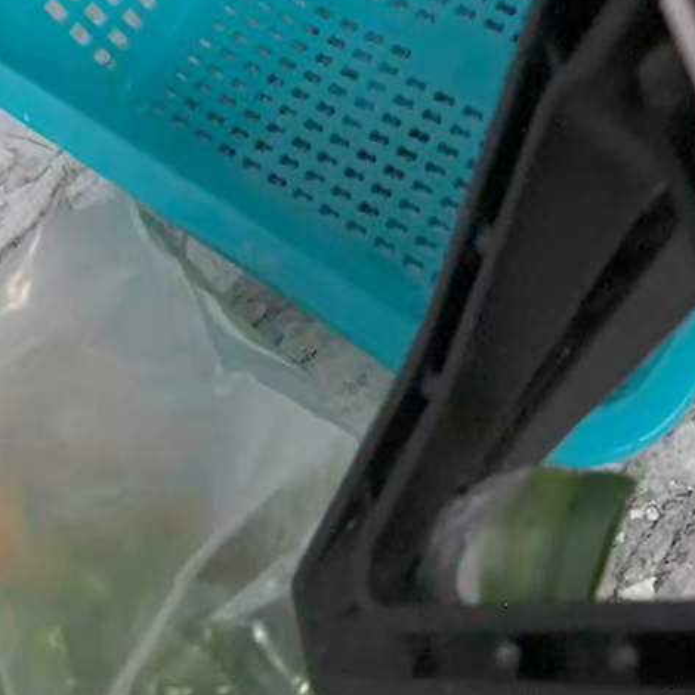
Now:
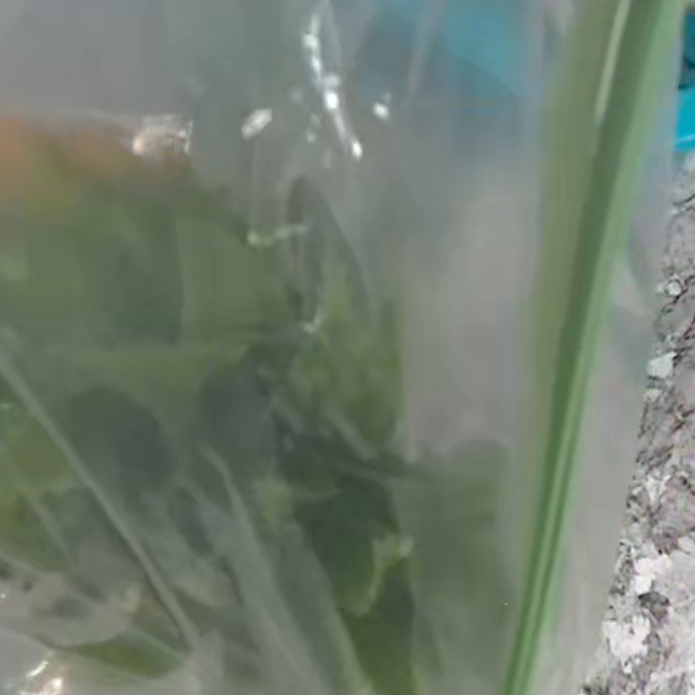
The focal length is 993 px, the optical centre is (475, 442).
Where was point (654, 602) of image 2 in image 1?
out of view
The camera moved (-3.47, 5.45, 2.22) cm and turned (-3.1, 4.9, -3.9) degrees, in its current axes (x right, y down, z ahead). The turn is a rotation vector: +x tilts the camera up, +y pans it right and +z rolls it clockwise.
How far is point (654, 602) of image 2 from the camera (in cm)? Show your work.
In image 1: out of view, so can't triangulate
Estimated depth: about 29.8 cm
